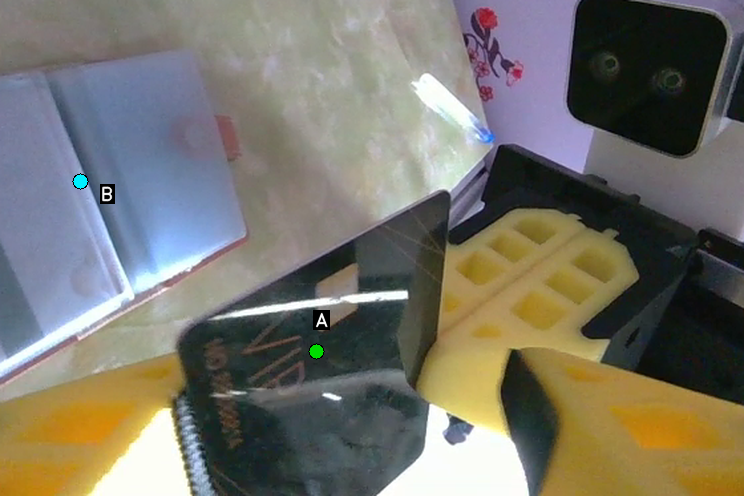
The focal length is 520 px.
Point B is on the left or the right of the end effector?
I'd say left.
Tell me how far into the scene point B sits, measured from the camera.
The depth is 202 millimetres.
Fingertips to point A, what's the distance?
I estimate 13 millimetres.
